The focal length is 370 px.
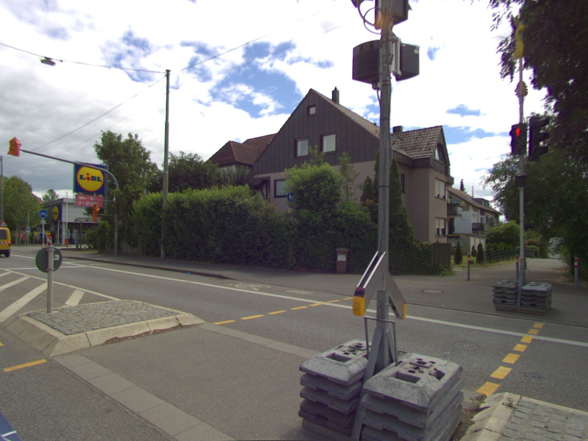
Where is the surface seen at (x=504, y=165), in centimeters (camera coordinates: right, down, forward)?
(804, -204, 1463)

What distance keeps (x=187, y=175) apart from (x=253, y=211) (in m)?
10.5

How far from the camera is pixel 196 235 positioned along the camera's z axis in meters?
17.2

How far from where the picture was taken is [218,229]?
1629 cm

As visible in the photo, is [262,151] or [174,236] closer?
[174,236]

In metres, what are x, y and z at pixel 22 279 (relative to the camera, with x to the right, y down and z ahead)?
(-8.05, 1.71, 10.38)

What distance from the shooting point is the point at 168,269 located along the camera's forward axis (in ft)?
49.4

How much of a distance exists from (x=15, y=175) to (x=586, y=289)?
5557cm

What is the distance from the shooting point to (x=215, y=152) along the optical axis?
107 feet

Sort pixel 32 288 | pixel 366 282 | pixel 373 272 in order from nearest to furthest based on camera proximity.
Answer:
pixel 32 288, pixel 366 282, pixel 373 272

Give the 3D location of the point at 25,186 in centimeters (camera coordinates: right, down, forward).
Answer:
(-3237, -401, 4228)

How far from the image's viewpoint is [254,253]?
15220mm

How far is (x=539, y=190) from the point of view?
14.5 m

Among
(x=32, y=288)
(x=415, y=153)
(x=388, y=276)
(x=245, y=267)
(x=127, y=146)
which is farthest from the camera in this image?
(x=127, y=146)

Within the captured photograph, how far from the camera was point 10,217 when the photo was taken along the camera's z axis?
41346mm

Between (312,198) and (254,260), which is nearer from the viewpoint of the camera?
(312,198)

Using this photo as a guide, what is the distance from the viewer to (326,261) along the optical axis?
14.0 m

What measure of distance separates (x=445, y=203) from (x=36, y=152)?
90.9 feet

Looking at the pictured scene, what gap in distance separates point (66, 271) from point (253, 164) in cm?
1816

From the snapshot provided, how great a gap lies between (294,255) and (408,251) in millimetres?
4496

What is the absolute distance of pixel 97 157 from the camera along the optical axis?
3258 cm

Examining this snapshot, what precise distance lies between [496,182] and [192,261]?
13.2 meters

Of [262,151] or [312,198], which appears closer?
[312,198]
